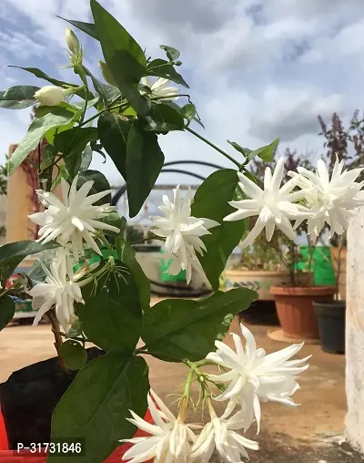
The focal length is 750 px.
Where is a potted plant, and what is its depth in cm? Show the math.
Position in the image: (299, 278)
Edges: (299, 156), (299, 338)
Size in the image = 338 − 156 = 182 px
Physical size ≈ 85.3 cm
Distance = focal length × physical size / size in the image = 750 × 85.3 / 182 = 351.5 cm
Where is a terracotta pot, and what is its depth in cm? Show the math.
Position in the image: (299, 309)
Edges: (290, 336), (308, 286)
Size in the image = √((308 − 290)² + (336 − 286)²) = 53 px
Physical size ≈ 24.8 cm
Distance = focal length × physical size / size in the image = 750 × 24.8 / 53 = 350.9 cm
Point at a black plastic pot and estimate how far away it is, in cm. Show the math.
Position in the image: (331, 325)
Edges: (328, 302), (334, 353)
Size in the image = √((334 − 328)² + (353 − 302)²) = 51 px
Physical size ≈ 21.5 cm
Distance = focal length × physical size / size in the image = 750 × 21.5 / 51 = 316.2 cm
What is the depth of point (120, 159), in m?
1.50
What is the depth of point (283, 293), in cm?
351.9
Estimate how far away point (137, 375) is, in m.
1.47
